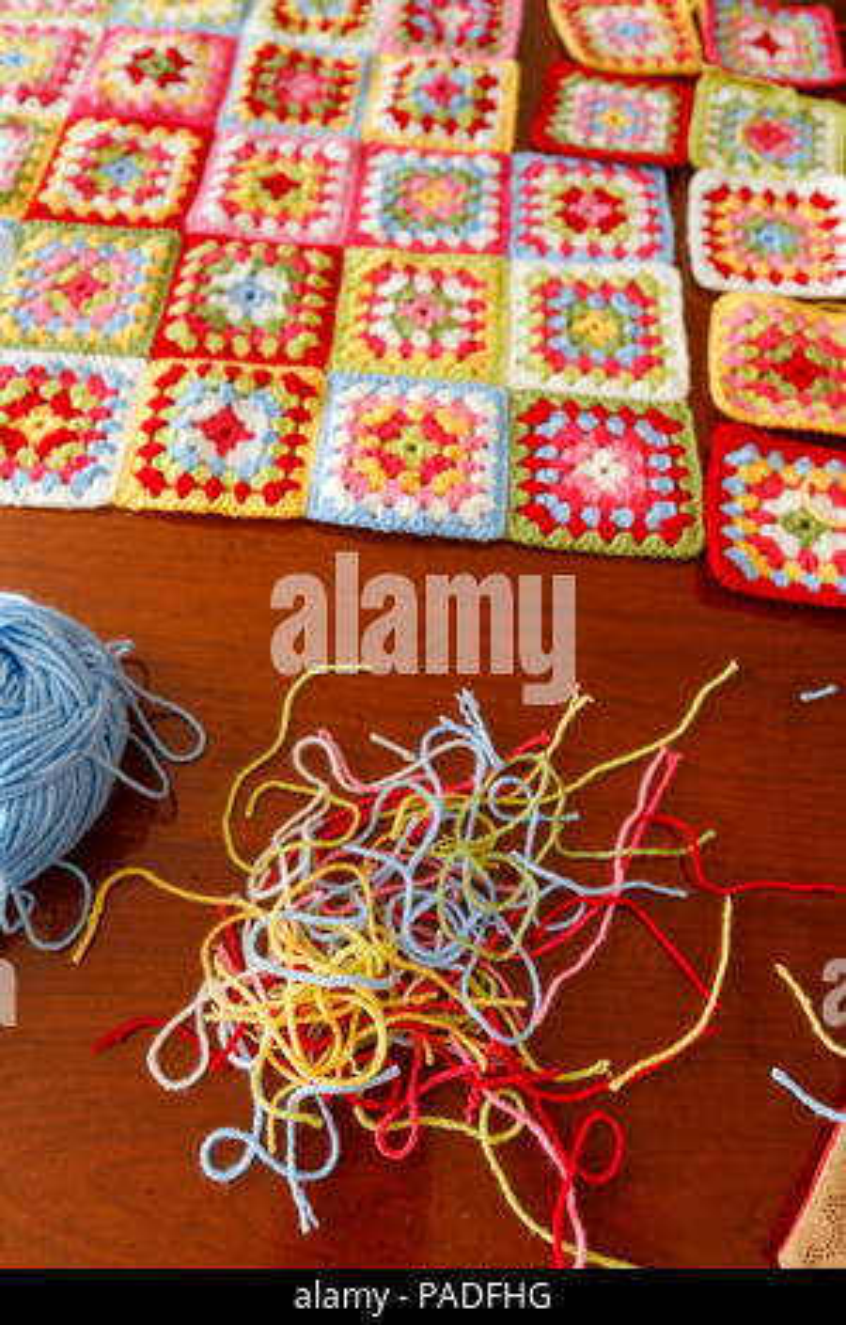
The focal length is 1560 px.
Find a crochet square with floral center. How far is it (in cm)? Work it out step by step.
Pixel: (224, 441)
Endpoints: (125, 466), (317, 418)
Size in the image = sqrt((317 - 125)**2 + (466 - 418)**2) = 198 px
Real size ~ 10.0 cm
Depth = focal length * real size / size in the image = 1560 * 10.0 / 198 = 78.8 cm
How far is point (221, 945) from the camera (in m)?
0.664
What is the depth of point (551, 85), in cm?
94.3
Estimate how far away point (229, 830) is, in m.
0.693
